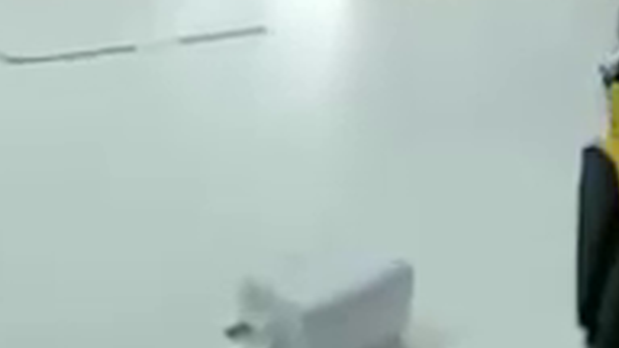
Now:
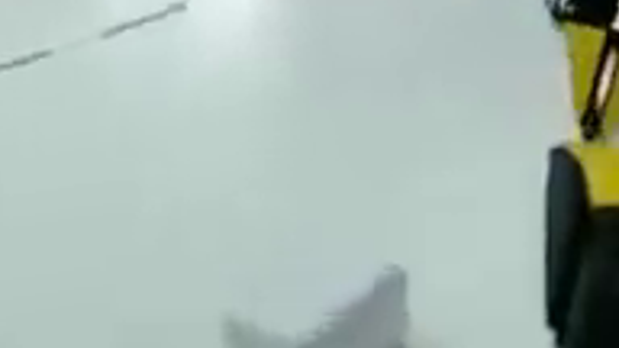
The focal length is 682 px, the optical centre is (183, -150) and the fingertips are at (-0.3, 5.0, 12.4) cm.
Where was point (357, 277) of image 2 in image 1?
[367, 266]
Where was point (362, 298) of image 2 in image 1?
[368, 285]
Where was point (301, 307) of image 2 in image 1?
[312, 284]
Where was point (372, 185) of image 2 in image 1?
[407, 205]
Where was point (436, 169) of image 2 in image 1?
[470, 200]
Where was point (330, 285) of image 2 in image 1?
[341, 270]
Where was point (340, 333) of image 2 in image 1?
[339, 312]
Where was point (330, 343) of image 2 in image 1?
[330, 319]
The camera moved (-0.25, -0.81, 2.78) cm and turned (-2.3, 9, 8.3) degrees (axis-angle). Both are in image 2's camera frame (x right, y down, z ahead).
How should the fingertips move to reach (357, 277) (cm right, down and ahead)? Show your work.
Match in image 1: (367, 266)
Lens distortion: too large to triangulate
Depth ≈ 16.1 cm
Right of the camera ≈ 4.9 cm
Down from the camera ≈ 12.1 cm
Offset = (right, down, depth) - fingertips = (4.9, 12.1, 16.1) - (-0.3, 5.0, 12.4) = (5.2, 7.1, 3.7) cm
Is that point where the fingertips would close? no
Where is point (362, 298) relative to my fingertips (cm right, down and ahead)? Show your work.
Match in image 1: (368, 285)
Lens distortion: too large to triangulate
Depth ≈ 15.2 cm
Right of the camera ≈ 4.9 cm
Down from the camera ≈ 12.2 cm
Offset = (right, down, depth) - fingertips = (4.9, 12.2, 15.2) - (-0.3, 5.0, 12.4) = (5.2, 7.2, 2.8) cm
Is that point where the fingertips would close? no
